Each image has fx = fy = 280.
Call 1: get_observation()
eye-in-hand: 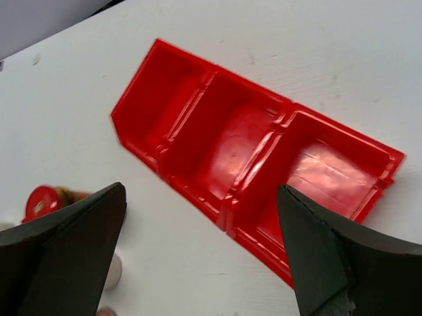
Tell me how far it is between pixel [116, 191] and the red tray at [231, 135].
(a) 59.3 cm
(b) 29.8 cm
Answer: (b)
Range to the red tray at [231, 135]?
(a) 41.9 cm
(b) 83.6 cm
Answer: (a)
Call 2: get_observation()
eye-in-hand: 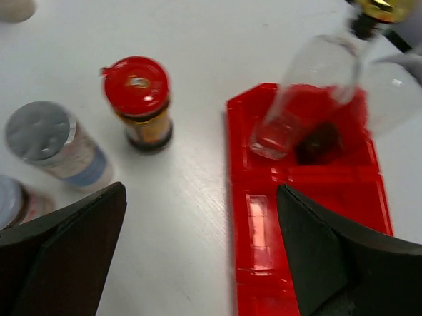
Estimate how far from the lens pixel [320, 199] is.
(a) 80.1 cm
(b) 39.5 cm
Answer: (b)
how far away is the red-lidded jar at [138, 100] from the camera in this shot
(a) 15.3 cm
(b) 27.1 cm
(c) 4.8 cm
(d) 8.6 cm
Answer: (b)
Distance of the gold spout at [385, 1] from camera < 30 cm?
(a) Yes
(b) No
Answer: (a)
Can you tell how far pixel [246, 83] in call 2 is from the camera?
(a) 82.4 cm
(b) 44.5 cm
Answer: (b)
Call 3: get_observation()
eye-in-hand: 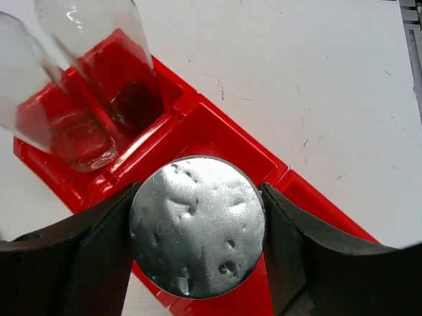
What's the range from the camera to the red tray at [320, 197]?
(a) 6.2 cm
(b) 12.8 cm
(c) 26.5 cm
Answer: (c)
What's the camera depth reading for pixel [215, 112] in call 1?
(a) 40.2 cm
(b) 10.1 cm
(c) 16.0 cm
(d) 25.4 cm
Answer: (a)
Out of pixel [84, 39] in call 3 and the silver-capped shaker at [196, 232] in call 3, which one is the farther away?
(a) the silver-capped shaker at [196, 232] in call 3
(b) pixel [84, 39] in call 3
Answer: (b)
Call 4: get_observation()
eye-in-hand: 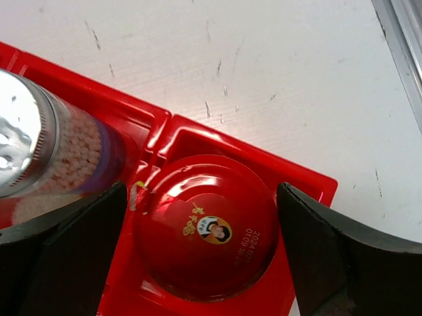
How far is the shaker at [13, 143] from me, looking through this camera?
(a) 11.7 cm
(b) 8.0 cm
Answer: (a)
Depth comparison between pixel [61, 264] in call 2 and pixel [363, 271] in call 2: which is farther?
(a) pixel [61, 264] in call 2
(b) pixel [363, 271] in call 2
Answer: (a)
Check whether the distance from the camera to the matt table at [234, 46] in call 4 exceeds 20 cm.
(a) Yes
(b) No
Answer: (a)
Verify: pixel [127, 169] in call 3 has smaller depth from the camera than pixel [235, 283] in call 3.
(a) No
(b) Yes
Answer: (a)
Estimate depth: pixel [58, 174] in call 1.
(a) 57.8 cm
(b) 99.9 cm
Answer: (a)
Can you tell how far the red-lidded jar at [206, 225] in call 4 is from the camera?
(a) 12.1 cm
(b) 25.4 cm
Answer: (a)
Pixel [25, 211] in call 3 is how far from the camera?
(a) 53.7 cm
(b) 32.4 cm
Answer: (b)
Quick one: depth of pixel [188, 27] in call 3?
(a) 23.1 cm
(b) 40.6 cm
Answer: (b)
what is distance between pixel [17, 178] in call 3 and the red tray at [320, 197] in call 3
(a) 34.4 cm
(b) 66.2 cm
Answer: (a)
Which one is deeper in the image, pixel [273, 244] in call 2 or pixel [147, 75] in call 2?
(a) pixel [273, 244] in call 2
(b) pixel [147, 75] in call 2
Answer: (a)
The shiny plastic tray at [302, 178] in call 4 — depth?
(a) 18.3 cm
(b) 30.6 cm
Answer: (a)
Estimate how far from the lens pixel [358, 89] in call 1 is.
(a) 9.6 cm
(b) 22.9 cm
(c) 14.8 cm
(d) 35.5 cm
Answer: (d)
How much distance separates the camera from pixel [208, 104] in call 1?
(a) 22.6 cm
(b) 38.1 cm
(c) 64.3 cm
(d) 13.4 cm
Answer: (b)
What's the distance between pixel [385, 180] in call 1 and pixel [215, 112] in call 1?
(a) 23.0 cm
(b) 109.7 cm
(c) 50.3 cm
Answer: (a)
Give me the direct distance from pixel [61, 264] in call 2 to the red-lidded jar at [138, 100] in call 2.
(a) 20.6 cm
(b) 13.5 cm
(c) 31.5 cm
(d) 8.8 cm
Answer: (a)
